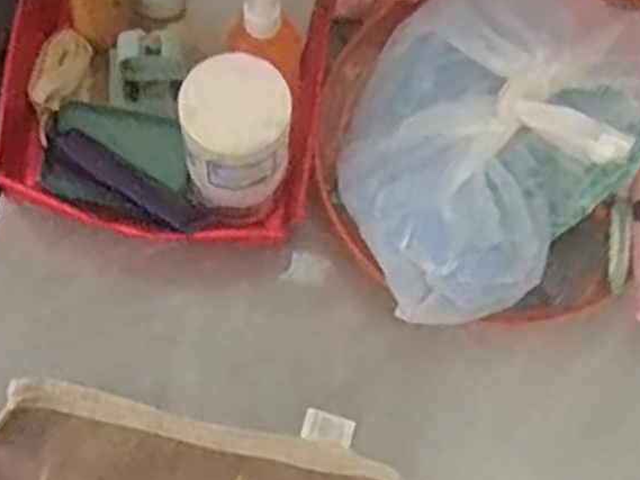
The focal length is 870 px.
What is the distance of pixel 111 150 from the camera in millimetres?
681

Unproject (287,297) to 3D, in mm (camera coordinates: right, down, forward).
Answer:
(-27, 47, 717)

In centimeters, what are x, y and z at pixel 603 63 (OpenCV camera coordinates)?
(19.0, -11.8, 61.8)

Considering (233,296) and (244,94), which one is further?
(233,296)

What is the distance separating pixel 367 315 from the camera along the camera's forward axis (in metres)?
0.719

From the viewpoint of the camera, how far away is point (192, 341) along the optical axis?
71.4cm

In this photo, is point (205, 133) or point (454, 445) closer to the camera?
point (205, 133)

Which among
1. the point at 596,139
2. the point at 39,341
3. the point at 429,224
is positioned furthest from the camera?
the point at 39,341

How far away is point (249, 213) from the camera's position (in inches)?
27.75

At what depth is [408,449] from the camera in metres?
0.704

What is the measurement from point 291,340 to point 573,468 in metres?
0.243

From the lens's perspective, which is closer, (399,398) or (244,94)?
(244,94)

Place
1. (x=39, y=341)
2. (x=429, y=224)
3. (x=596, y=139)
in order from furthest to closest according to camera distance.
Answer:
(x=39, y=341), (x=429, y=224), (x=596, y=139)

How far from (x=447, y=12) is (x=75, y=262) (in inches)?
13.77

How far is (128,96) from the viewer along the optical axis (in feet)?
2.391

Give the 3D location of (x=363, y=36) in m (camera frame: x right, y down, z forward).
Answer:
(0.035, -0.169, 0.741)

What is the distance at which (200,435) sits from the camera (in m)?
0.668

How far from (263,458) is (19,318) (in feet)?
0.751

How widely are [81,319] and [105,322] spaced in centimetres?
1.9

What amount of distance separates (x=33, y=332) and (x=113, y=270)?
83 millimetres

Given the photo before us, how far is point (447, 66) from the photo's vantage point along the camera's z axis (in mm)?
674

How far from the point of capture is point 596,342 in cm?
72.5

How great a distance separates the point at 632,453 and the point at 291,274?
0.990ft
